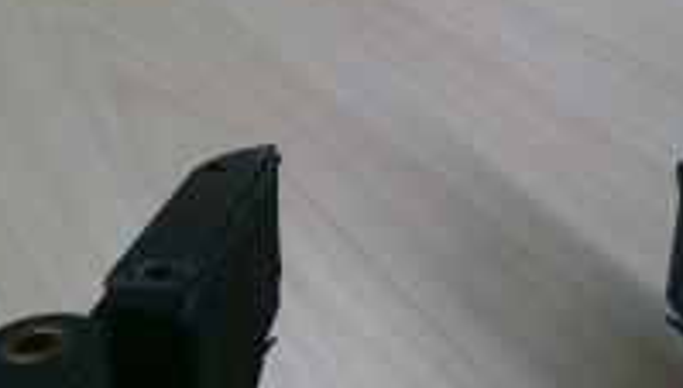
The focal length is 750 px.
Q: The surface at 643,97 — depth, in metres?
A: about 0.142 metres
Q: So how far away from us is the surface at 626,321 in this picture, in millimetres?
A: about 130 millimetres
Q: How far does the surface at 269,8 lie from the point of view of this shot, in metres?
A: about 0.202 metres
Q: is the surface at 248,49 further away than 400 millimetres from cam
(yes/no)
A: no
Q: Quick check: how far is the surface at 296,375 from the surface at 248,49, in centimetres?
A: about 8.8 centimetres
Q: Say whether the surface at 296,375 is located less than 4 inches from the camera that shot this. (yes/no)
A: no
